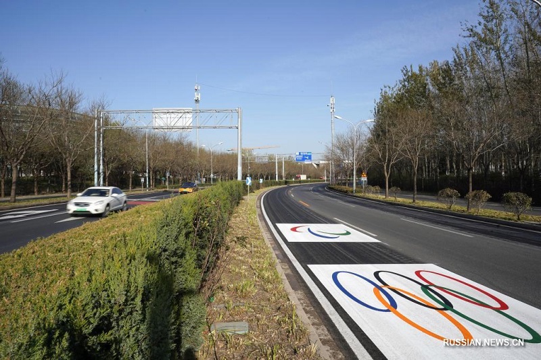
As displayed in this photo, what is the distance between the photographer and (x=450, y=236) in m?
11.8

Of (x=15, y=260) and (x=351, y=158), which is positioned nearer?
(x=15, y=260)

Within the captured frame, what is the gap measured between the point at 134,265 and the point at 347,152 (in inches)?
1937

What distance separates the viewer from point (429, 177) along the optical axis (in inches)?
1959

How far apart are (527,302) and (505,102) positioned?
1057 inches

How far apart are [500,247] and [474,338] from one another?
22.5 ft

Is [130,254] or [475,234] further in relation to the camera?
[475,234]

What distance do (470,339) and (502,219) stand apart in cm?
1480

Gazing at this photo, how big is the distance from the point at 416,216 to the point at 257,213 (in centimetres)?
869

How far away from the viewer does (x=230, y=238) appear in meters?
10.3

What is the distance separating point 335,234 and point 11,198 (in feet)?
80.6

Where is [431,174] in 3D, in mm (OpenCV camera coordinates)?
(23487, -788, 50062)

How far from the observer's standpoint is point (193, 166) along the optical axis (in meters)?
68.1

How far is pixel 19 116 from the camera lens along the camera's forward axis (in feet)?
86.6

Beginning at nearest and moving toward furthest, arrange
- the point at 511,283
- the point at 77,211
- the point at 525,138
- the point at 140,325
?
the point at 140,325 < the point at 511,283 < the point at 77,211 < the point at 525,138

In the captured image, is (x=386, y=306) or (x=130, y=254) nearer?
(x=130, y=254)

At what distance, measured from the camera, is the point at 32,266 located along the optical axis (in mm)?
5320

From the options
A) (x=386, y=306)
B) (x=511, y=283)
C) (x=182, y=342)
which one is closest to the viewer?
(x=182, y=342)

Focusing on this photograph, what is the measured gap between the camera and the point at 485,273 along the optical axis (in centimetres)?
704

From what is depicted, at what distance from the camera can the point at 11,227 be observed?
1319 cm

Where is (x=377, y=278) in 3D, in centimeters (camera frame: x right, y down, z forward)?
(206, 191, 666)

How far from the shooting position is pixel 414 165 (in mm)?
28375

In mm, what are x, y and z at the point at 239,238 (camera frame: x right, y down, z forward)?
(-913, 1689, 9984)
